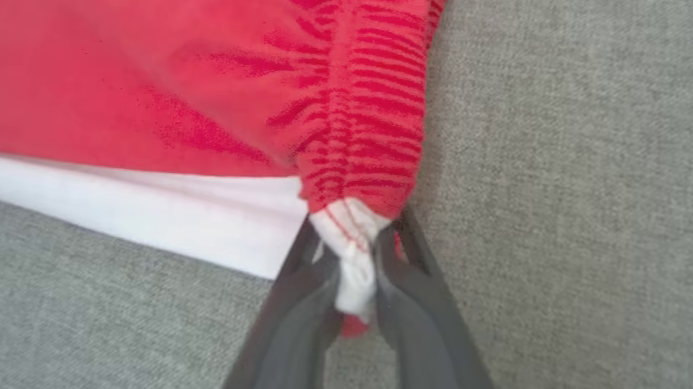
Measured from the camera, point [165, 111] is 5.1 inches away.
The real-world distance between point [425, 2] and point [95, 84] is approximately 3.7 inches.
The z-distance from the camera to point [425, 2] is 4.4 inches.
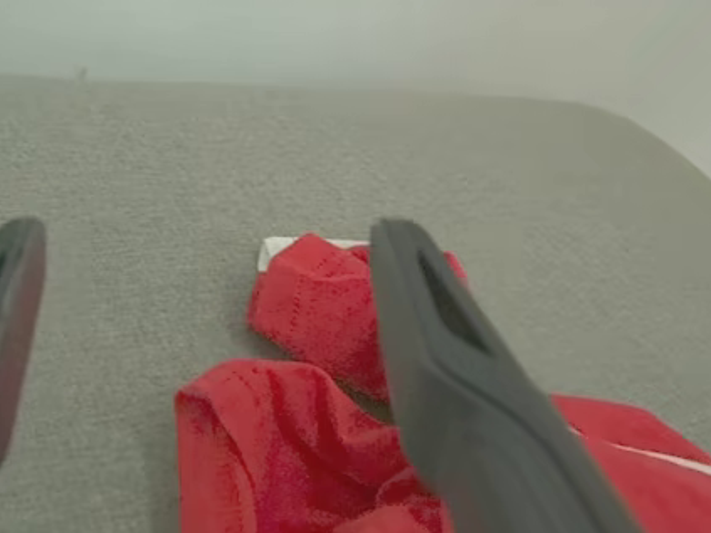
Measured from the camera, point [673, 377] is 16.3 inches away.
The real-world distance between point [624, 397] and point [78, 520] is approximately 9.7 inches.
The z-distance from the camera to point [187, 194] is 13.4 inches.
